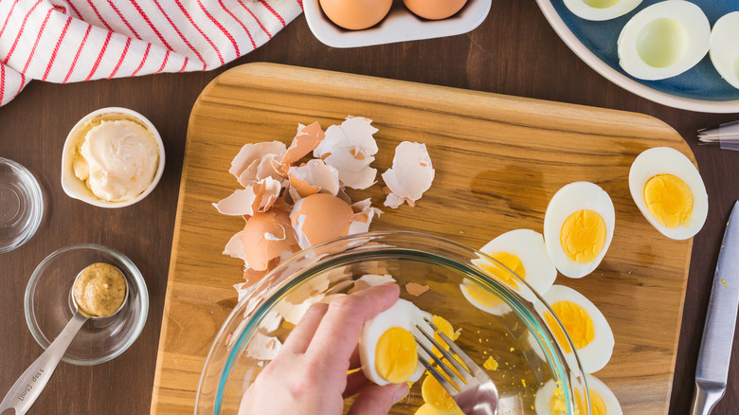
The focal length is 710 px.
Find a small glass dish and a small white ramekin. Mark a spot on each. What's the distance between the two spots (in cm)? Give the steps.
Small glass dish: pixel (62, 306), depth: about 43.3 cm
Small white ramekin: pixel (80, 185), depth: about 40.7 cm
Gap across the image: about 7.7 cm
Depth gap = 43.3 - 40.7 = 2.6 cm
Total distance = sqrt(gap across the image^2 + depth gap^2) = sqrt(7.7^2 + 2.6^2) = 8.1 cm
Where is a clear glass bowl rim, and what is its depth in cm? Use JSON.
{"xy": [135, 279], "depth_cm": 42.8}
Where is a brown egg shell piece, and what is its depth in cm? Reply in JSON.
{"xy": [267, 238], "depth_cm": 37.4}
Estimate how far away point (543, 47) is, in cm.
43.1
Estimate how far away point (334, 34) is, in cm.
39.5
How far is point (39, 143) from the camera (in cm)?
43.2
